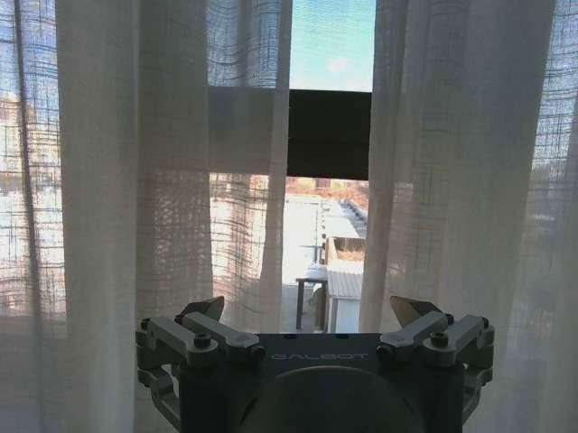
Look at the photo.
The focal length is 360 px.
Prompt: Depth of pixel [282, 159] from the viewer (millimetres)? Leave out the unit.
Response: 409

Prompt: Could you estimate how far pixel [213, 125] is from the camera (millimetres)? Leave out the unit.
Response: 418

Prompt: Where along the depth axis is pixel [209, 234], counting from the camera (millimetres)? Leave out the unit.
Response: 426

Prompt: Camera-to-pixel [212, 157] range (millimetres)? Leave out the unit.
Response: 419

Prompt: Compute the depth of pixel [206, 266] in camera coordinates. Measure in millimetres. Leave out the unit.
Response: 430

